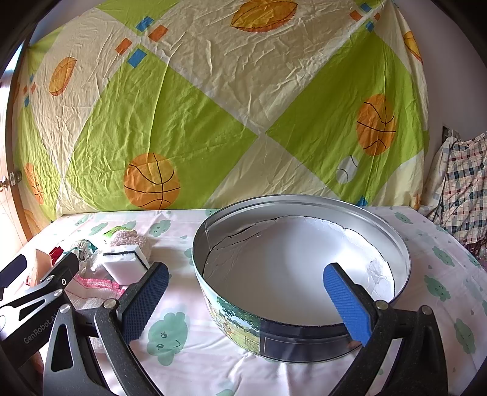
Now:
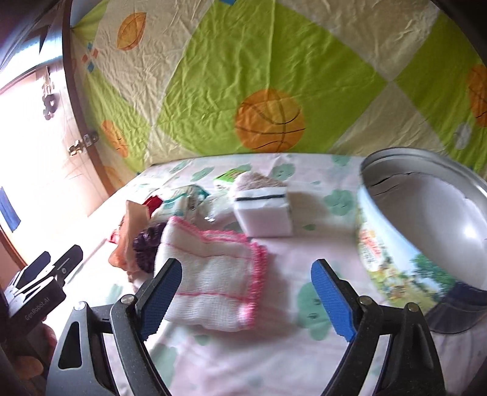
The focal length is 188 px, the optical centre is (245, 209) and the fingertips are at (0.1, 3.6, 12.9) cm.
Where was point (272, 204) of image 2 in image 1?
[125, 258]
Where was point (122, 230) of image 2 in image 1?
[33, 274]
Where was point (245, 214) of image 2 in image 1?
[109, 266]
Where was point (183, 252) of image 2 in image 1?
[70, 294]
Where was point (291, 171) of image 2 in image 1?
[166, 227]
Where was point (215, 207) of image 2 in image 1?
[97, 260]
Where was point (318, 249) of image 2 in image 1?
[170, 294]
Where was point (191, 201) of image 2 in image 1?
[82, 254]
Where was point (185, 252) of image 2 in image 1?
[71, 293]
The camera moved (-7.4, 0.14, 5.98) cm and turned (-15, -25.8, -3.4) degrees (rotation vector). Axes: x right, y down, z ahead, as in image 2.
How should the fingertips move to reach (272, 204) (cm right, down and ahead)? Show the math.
Match in image 1: (125, 258)
Lens distortion: too large to triangulate
Estimated depth ≈ 17.8 cm
Right of the camera = (x - centre x) * depth / focal length = (272 - 245) * 17.8 / 188 = 2.6 cm
Down from the camera = (y - centre y) * depth / focal length = (204 - 209) * 17.8 / 188 = -0.5 cm
From the fingertips = (right, down, depth) - fingertips = (2.6, -0.5, 17.8) - (0.1, 3.6, 12.9) = (2.5, -4.1, 4.9) cm
Would the fingertips close on that exact spot? no
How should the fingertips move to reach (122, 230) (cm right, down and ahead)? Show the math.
Match in image 1: (33, 274)
Lens distortion: too large to triangulate
Estimated depth ≈ 21.2 cm
Right of the camera ≈ -16.7 cm
Down from the camera ≈ 2.8 cm
From the fingertips = (right, down, depth) - fingertips = (-16.7, 2.8, 21.2) - (0.1, 3.6, 12.9) = (-16.8, -0.8, 8.3) cm
Would the fingertips close on that exact spot? no
